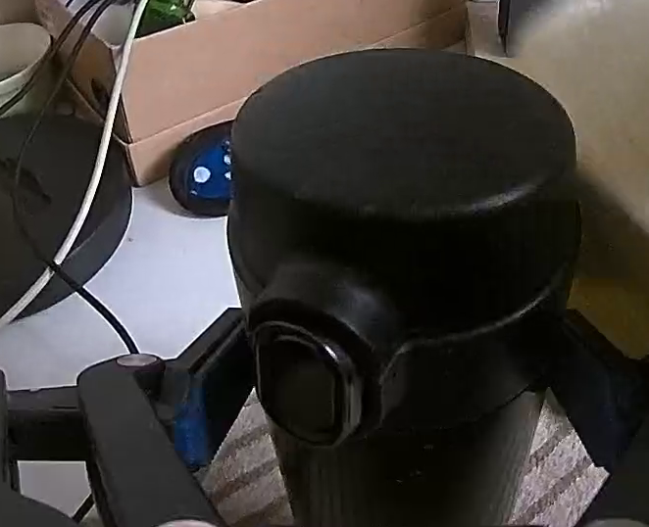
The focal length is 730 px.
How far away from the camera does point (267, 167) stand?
10.8cm

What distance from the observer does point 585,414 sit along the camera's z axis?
10.8cm

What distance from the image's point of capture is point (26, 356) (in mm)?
353

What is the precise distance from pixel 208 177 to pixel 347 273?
0.34 meters

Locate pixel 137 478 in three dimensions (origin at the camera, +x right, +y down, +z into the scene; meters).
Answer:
(-0.020, 0.024, 0.076)

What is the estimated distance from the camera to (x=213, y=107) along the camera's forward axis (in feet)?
1.43

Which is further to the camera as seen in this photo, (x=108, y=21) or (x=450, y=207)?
(x=108, y=21)

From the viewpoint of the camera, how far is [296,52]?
44.8 cm

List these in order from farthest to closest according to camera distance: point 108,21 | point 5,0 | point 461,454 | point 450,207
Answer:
1. point 5,0
2. point 108,21
3. point 461,454
4. point 450,207

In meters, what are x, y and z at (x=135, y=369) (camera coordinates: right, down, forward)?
(-0.027, 0.016, 0.103)

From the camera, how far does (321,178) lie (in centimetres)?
10.3

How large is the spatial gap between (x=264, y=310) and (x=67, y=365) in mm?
278

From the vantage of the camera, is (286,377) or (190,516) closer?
(190,516)

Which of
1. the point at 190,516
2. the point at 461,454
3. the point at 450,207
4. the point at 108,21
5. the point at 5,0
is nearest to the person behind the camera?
the point at 190,516

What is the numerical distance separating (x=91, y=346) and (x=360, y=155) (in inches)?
11.23

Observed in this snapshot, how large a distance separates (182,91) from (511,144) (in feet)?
1.11

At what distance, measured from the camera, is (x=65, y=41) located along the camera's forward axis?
438 millimetres

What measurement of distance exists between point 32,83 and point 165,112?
0.12 metres

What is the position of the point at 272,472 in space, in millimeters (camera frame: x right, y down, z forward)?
(-23, 88, 301)

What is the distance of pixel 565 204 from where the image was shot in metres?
0.10

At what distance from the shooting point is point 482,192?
98mm

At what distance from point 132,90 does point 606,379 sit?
1.143 ft
